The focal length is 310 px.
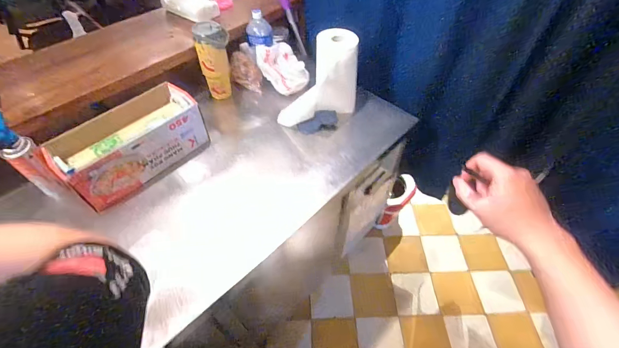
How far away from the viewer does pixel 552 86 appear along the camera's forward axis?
2.557 feet

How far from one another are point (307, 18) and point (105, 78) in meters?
0.827

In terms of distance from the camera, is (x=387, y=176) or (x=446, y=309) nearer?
(x=387, y=176)

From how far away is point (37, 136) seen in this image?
30.90 inches

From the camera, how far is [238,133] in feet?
3.474

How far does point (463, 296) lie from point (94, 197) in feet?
5.820

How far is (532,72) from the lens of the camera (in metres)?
0.822

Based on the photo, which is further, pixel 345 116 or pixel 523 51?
pixel 345 116

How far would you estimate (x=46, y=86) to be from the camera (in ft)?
3.455

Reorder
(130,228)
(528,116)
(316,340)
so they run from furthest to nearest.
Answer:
(316,340) > (528,116) > (130,228)

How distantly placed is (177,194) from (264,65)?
543mm

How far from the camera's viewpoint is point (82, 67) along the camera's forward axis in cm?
113.0

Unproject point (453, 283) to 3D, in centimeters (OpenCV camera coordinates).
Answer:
(81.1, 61.8, 175.5)

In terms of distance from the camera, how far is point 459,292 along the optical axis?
1715 mm

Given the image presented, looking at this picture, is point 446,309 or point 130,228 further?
point 446,309

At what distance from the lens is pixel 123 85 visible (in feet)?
3.184

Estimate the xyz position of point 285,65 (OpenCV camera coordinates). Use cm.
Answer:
(-8.5, -39.2, 112.2)

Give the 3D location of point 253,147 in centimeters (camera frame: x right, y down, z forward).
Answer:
(-18.4, -8.8, 102.1)

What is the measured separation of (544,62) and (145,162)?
1.072 metres

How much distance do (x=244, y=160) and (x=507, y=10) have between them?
85.4cm

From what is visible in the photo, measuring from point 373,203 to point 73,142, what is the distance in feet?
3.310

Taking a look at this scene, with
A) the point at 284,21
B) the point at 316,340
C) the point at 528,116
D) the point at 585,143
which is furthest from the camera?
the point at 316,340

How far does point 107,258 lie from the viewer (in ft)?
1.234
